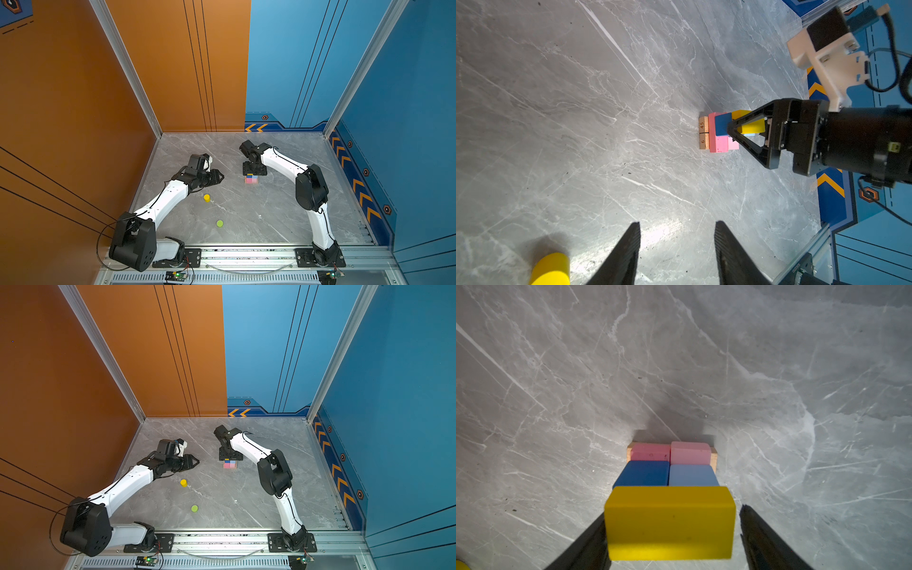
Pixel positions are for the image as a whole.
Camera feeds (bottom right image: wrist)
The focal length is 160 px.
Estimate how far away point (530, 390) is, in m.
0.14
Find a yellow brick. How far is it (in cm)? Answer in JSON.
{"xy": [670, 522], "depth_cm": 7.3}
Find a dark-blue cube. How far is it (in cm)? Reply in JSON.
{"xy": [642, 473], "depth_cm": 10.0}
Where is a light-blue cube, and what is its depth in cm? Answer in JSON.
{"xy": [691, 479], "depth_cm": 9.9}
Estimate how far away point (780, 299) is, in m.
0.12
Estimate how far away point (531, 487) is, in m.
0.15
